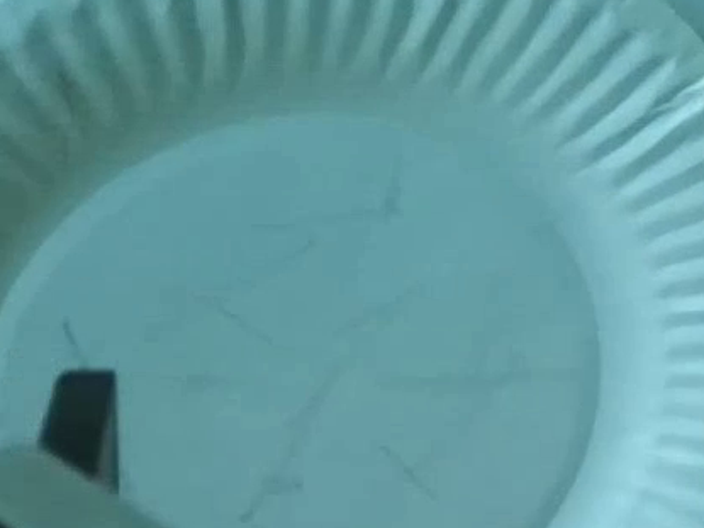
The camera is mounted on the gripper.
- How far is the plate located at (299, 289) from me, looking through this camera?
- About 26.7 centimeters
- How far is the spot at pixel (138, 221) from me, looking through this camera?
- About 25.2 centimeters
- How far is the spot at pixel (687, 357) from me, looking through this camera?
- About 28.7 centimeters
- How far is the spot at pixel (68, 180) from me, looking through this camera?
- About 24.3 centimeters
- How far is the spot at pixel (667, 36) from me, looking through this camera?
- About 25.2 centimeters
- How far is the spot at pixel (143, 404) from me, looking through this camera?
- About 26.9 centimeters
